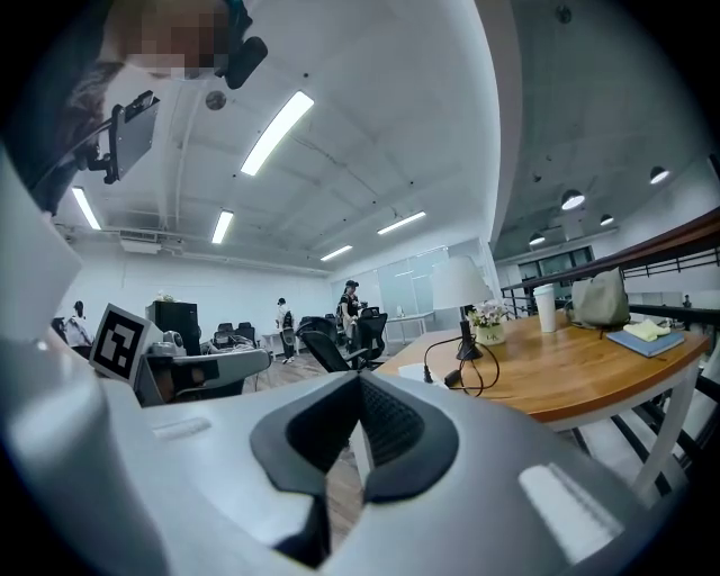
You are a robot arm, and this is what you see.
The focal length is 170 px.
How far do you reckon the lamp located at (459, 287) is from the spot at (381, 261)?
Taking depth into account, the lamp located at (459, 287) and the spot at (381, 261) are 4.82m apart.

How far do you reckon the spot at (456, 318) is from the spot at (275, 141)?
Taking depth into account, the spot at (456, 318) and the spot at (275, 141) are 4.83m apart.

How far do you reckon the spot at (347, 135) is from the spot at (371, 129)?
Taking depth into account, the spot at (347, 135) and the spot at (371, 129) are 0.41m apart.

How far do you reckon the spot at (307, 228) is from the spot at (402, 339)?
Taking depth into account, the spot at (307, 228) and the spot at (402, 339) are 4.18m apart.

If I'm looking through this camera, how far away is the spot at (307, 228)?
The estimated depth of the spot at (307, 228) from the camera is 4.80m.

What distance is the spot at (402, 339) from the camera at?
From the viewpoint of this photo, the spot at (402, 339) is 4.48m away.

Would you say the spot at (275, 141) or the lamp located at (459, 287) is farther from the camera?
Of the spot at (275, 141) and the lamp located at (459, 287), the one sitting further away is the spot at (275, 141).

